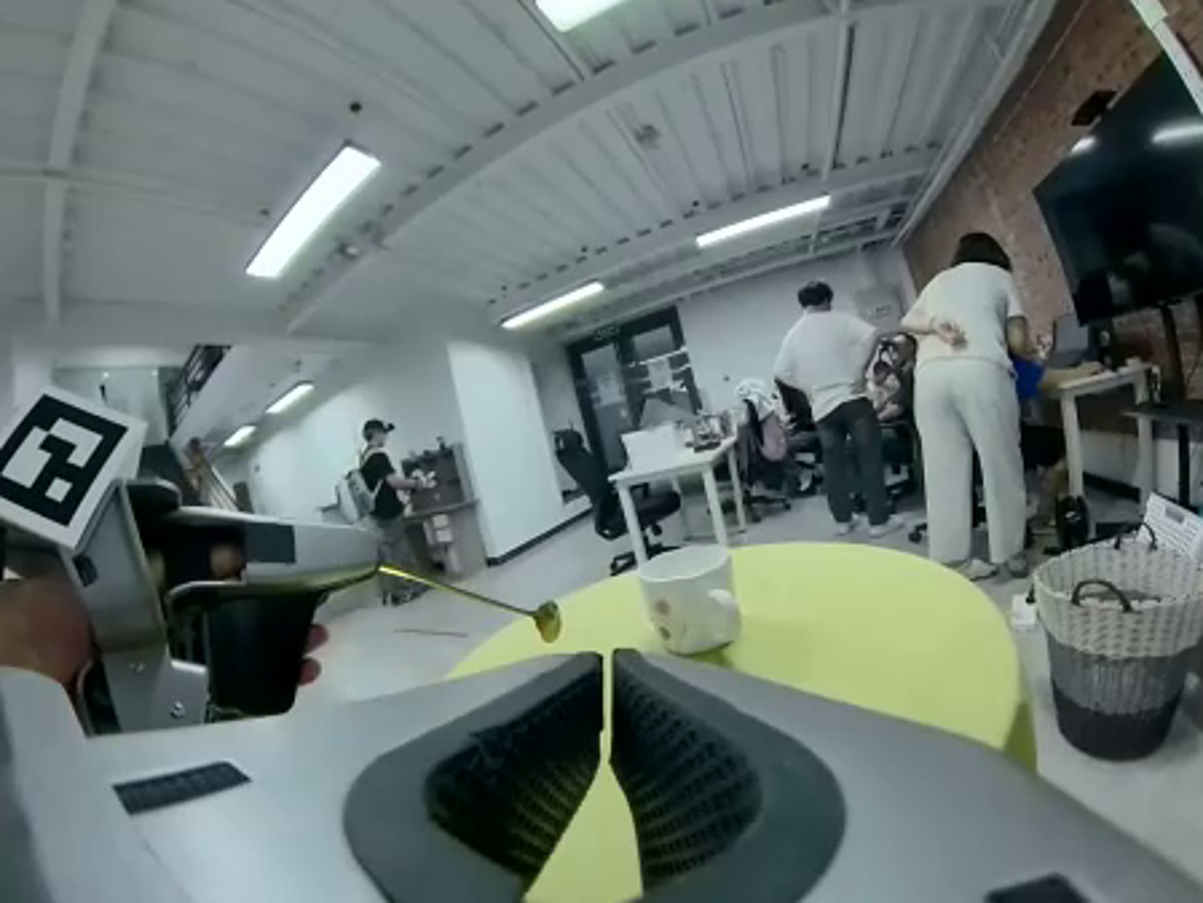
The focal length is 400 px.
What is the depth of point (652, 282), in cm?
517.8
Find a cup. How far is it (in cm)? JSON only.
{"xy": [689, 582], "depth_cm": 41.3}
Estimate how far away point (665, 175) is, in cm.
319.9
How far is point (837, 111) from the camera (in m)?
2.283
